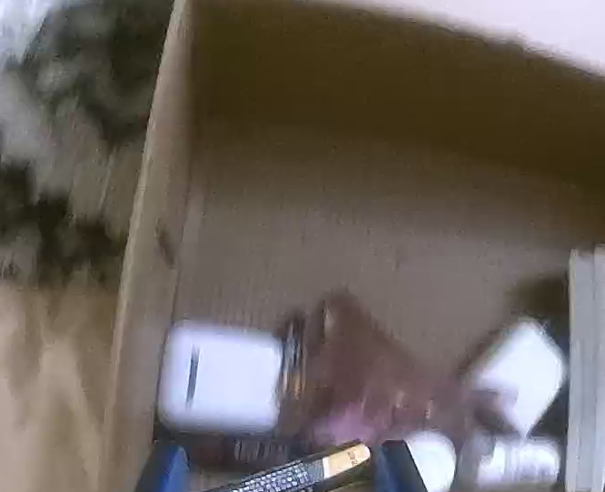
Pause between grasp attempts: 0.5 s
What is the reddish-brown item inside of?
A cardboard box

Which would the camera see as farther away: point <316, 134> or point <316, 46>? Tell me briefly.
Between point <316, 134> and point <316, 46>, the greater distance from the camera belongs to point <316, 134>.

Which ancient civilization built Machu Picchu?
The Inca

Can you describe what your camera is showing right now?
I'm looking down into an open brown cardboard box, and the picture is quite blurry. Several things are gathered in the part of the box nearest me, including a rounded white object, something reddish-brown and a few other white items. Outside the box on the left there is a dark and grey patterned area and a tan surface.

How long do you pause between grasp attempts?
0.5 s

